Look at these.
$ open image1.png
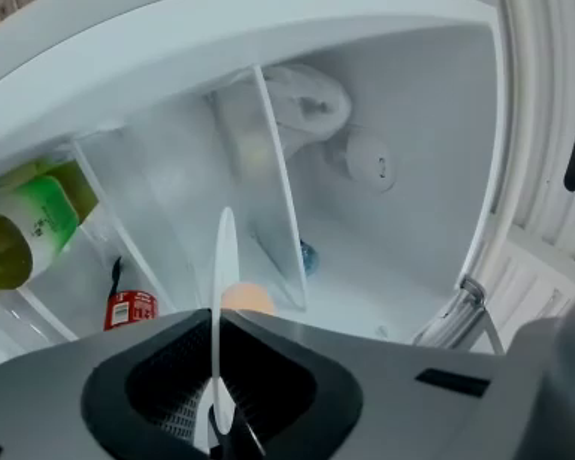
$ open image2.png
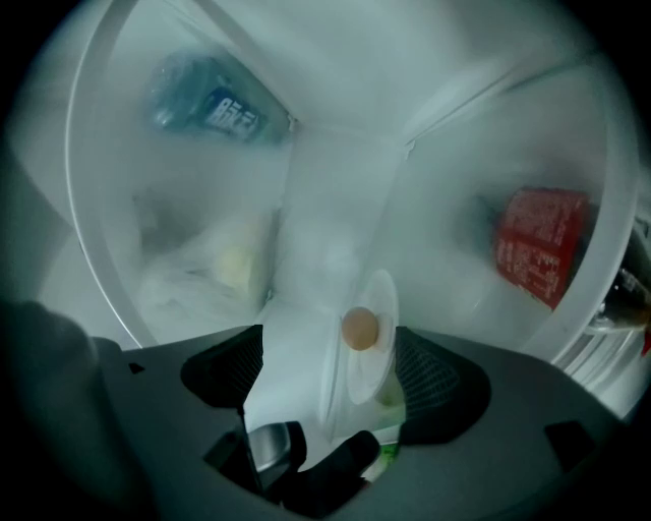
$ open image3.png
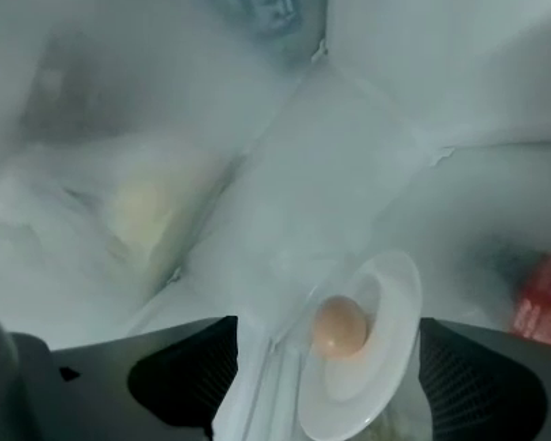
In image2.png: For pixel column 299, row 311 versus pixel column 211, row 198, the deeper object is pixel column 299, row 311.
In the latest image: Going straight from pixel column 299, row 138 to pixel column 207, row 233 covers 191 mm.
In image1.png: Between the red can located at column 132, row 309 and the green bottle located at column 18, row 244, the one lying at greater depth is the red can.
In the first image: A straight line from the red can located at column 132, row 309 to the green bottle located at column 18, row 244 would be 255 mm long.
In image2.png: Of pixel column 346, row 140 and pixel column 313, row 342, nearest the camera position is pixel column 346, row 140.
